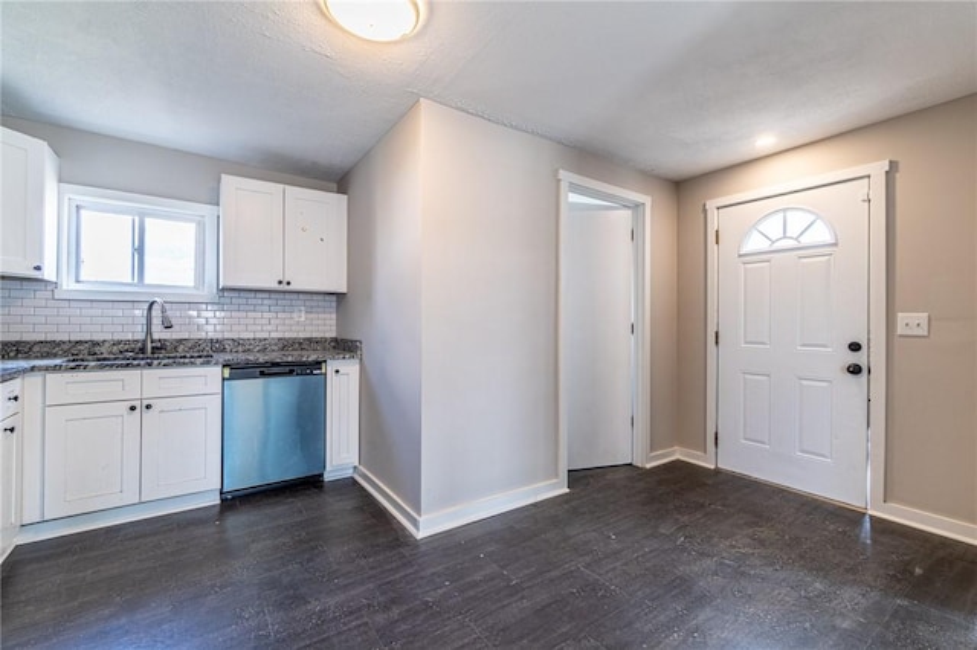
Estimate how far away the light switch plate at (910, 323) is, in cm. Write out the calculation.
Opposite edges: (896, 324), (929, 324)
Actual size ≈ 18.9 cm
Size in pixels = 929 − 896 = 33 px
Focal length ≈ 420 px
Depth = focal length × actual size ÷ size in pixels = 420 × 18.9 ÷ 33 = 240.5 cm
